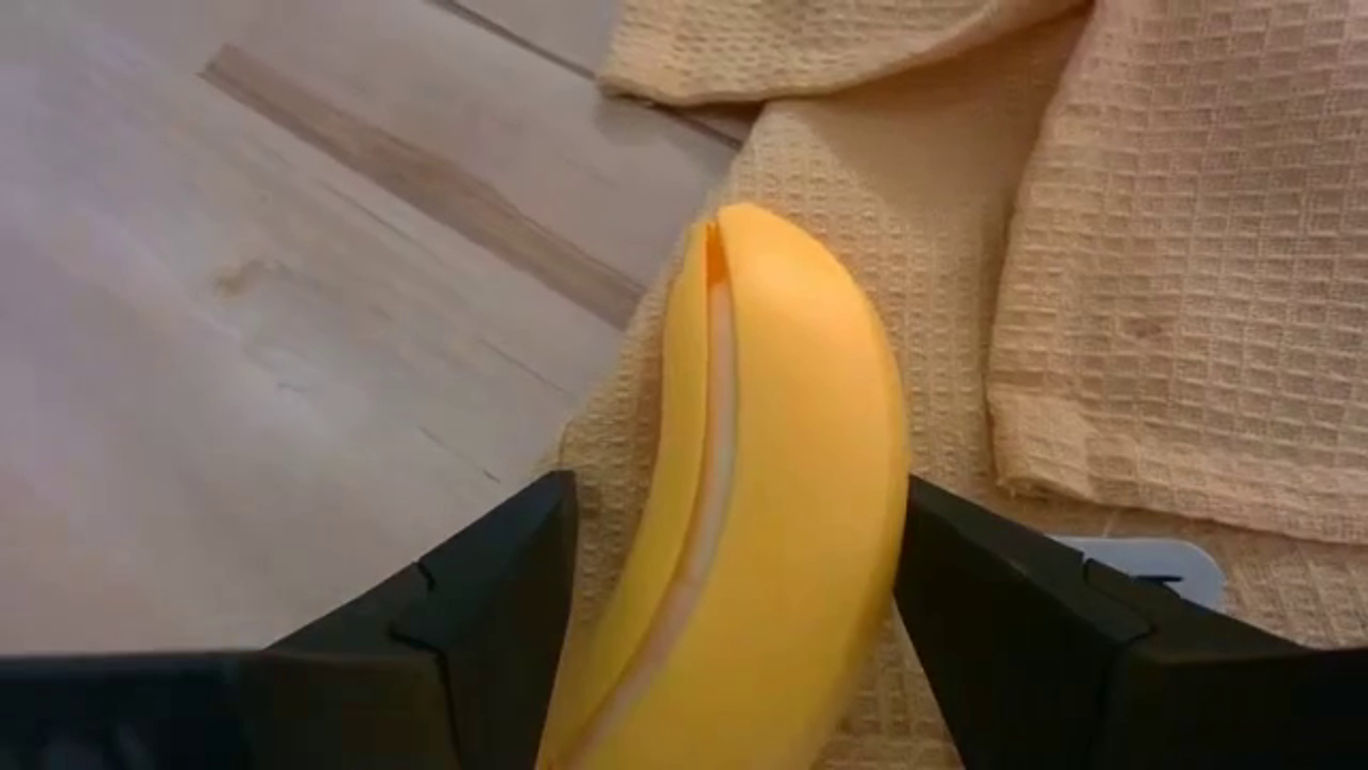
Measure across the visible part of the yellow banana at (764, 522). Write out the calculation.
True span ≈ 3.3 cm
Edges: (650, 488), (895, 562)
Apparent span = √((895 − 650)² + (562 − 488)²) = 256 px
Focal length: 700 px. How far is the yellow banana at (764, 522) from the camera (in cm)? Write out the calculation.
Depth = focal length × true span ÷ apparent span = 700 × 3.3 ÷ 256 = 9.0 cm
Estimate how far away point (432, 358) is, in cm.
13.5
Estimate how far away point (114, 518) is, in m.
0.13
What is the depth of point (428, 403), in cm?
13.2
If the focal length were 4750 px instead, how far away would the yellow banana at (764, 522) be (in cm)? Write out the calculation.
Depth = focal length × true span ÷ apparent span = 4750 × 3.3 ÷ 256 = 61.2 cm
